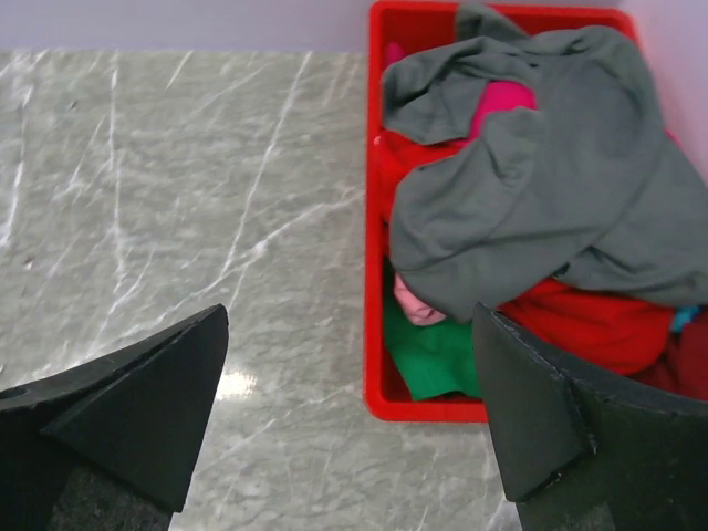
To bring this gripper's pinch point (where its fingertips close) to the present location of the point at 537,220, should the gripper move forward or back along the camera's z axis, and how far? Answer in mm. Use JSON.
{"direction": "forward", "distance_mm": 166}

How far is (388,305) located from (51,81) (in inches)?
19.34

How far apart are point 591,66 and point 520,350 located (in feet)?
1.270

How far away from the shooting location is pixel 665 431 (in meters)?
0.053

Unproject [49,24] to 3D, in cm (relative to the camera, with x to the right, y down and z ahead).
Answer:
(-37.1, -28.2, 51.1)

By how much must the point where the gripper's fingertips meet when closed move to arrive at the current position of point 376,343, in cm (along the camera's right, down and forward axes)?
(1.6, 4.4, 18.9)

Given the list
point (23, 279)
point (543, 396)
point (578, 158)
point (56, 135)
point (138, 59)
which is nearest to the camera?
point (543, 396)

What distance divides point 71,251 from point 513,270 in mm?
428

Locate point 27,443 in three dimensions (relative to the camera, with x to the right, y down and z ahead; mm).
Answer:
(-48, 26, 62)

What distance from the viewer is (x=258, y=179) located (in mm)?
479

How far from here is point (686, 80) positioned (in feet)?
1.311

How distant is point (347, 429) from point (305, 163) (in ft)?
0.932

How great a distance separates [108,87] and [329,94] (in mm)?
266

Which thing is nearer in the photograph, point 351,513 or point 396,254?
point 396,254

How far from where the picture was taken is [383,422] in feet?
1.282

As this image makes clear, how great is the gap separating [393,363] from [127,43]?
1.661 feet

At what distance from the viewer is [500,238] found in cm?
31.9

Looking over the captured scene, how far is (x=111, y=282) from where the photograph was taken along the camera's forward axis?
430 mm

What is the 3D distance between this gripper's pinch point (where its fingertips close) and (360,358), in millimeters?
271

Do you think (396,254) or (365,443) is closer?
(396,254)

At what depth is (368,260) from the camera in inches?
14.31

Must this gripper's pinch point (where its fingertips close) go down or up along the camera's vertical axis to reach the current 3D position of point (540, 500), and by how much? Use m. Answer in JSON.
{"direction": "down", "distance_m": 0.032}

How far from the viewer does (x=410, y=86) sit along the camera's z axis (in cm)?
45.1

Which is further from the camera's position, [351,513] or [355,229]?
[355,229]

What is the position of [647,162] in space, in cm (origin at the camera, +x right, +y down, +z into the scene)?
(21.7, -7.7, 32.8)

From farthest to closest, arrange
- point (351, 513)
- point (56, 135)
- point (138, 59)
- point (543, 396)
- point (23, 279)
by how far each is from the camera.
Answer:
point (138, 59) > point (56, 135) > point (23, 279) > point (351, 513) > point (543, 396)

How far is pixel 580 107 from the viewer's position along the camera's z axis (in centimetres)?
34.7
